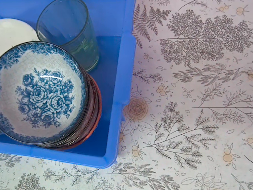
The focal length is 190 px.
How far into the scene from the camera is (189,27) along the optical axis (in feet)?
1.24

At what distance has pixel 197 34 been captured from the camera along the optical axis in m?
0.37

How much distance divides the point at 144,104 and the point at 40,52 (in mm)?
181

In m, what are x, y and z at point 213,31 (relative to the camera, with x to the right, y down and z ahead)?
(0.153, -0.101, 0.370)

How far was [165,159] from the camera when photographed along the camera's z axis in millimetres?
303

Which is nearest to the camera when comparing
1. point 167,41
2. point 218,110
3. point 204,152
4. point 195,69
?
point 204,152

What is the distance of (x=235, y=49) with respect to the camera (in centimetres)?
35.4

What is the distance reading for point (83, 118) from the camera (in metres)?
0.23

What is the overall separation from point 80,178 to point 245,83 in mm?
306

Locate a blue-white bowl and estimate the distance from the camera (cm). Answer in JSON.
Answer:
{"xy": [36, 87], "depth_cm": 26.7}

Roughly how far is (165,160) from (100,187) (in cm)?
11.3

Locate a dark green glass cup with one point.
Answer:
(68, 30)

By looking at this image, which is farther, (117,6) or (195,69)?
(195,69)

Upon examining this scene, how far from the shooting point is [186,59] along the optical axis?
1.172 feet

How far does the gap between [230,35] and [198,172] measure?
0.750 feet

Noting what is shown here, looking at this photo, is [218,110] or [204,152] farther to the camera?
[218,110]

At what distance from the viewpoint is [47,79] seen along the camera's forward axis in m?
0.27

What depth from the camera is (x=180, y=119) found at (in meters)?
0.32

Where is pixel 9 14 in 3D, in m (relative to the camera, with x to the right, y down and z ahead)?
(-0.219, -0.137, 0.363)
